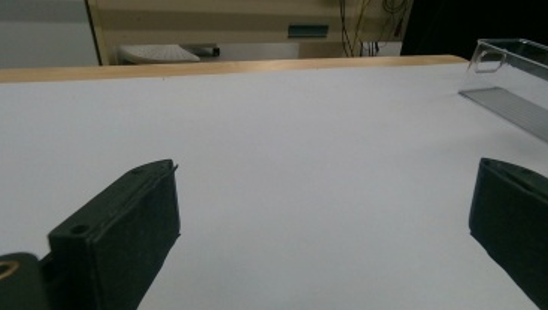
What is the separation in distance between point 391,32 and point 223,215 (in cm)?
179.2

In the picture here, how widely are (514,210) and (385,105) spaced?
12.67 inches

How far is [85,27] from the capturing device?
1.211m

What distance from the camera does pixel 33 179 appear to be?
0.759ft

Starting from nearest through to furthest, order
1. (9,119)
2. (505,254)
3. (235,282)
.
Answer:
(505,254) → (235,282) → (9,119)

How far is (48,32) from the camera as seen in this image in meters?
1.173

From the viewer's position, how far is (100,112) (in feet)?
1.027

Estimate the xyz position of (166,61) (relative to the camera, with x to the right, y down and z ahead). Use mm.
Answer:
(-582, -507, 1782)

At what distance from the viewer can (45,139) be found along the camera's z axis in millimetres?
270

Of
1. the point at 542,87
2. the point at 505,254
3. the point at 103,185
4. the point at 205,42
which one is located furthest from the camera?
the point at 205,42

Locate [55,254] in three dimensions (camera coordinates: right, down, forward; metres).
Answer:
(-0.040, 0.018, 0.061)

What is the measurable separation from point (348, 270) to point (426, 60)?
0.549 m

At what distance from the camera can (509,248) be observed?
0.083 m

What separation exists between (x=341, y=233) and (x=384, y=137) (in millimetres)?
144

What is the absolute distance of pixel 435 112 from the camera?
383 mm

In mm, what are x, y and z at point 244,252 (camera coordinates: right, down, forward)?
(-18, 59, 196)

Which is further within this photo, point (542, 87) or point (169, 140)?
point (542, 87)

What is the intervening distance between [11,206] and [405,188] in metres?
0.277

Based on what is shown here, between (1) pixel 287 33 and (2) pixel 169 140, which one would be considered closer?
(2) pixel 169 140

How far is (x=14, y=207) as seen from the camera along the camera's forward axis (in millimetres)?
210

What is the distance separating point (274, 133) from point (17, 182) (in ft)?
0.649

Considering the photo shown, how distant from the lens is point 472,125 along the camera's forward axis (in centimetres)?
36.2

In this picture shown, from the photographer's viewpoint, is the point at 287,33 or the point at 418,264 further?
the point at 287,33
